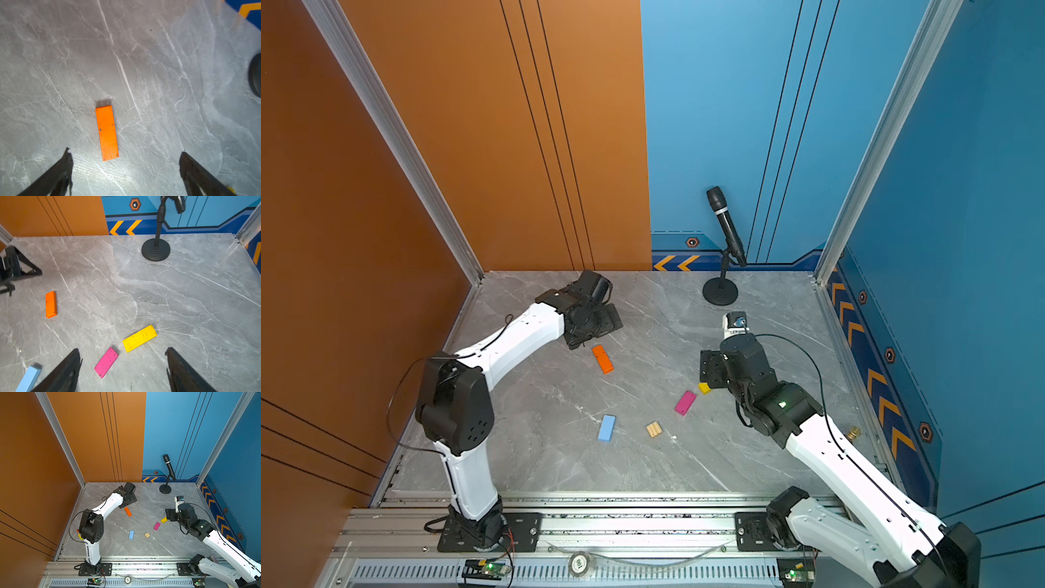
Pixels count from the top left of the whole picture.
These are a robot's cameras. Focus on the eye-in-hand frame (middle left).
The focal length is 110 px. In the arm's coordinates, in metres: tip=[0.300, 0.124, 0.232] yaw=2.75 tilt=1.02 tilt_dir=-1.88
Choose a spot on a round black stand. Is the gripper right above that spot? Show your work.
Round black stand: at (155, 249)
Going straight down, the gripper lands at: (135, 361)
Offset right in the picture ≈ 0.099 m
Offset up in the picture ≈ 0.358 m
Picture right, in the arm's axes = (cos(yaw), sin(yaw)) = (cos(2.75), sin(2.75)) = (-0.924, 0.382)
Picture up, in the arm's axes = (-sin(yaw), cos(yaw)) = (-0.382, -0.924)
Move = offset right × picture right + offset up × picture up = 0.099 × (-0.924, 0.382) + 0.358 × (-0.382, -0.924) = (-0.228, -0.293) m
Target = tip + move = (0.300, 0.124) + (-0.228, -0.293) = (0.072, -0.169) m
Distance to move = √((-0.228)² + (-0.293)²) = 0.371 m
Lined up (within 0.02 m)? 0.371 ≥ 0.02, so no
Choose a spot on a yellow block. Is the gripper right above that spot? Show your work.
Yellow block: at (139, 338)
Going straight down, the gripper lands at: (135, 361)
Offset right in the picture ≈ 0.015 m
Offset up in the picture ≈ 0.048 m
Picture right, in the arm's axes = (cos(yaw), sin(yaw)) = (cos(2.75), sin(2.75)) = (-0.924, 0.382)
Picture up, in the arm's axes = (-sin(yaw), cos(yaw)) = (-0.382, -0.924)
Move = offset right × picture right + offset up × picture up = 0.015 × (-0.924, 0.382) + 0.048 × (-0.382, -0.924) = (-0.032, -0.039) m
Target = tip + move = (0.300, 0.124) + (-0.032, -0.039) = (0.268, 0.085) m
Distance to move = √((-0.032)² + (-0.039)²) = 0.050 m
Lined up (within 0.02 m)? 0.050 ≥ 0.02, so no
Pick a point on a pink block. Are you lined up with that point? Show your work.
Pink block: at (106, 362)
Going straight down, the gripper lands at: (135, 361)
Offset right in the picture ≈ -0.071 m
Offset up in the picture ≈ -0.003 m
Picture right, in the arm's axes = (cos(yaw), sin(yaw)) = (cos(2.75), sin(2.75)) = (-0.924, 0.382)
Picture up, in the arm's axes = (-sin(yaw), cos(yaw)) = (-0.382, -0.924)
Move = offset right × picture right + offset up × picture up = -0.071 × (-0.924, 0.382) + (-0.003) × (-0.382, -0.924) = (0.067, -0.024) m
Target = tip + move = (0.300, 0.124) + (0.067, -0.024) = (0.367, 0.100) m
Distance to move = √(0.067² + (-0.024)²) = 0.071 m
Lined up (within 0.02 m)? 0.071 ≥ 0.02, so no
